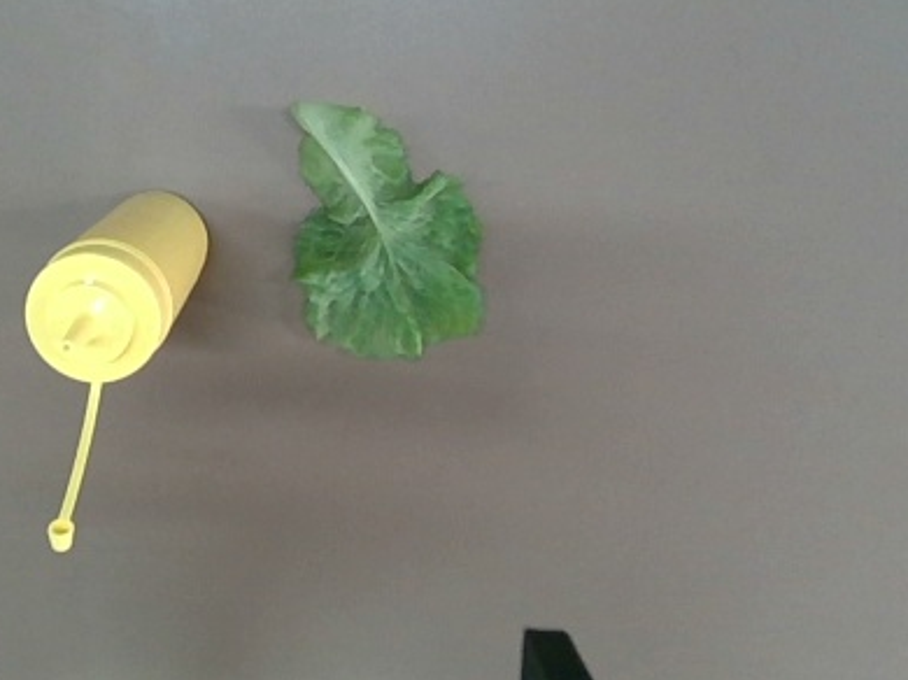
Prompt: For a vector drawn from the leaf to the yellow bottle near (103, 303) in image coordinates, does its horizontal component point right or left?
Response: Left.

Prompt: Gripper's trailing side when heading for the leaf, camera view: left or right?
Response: Left.

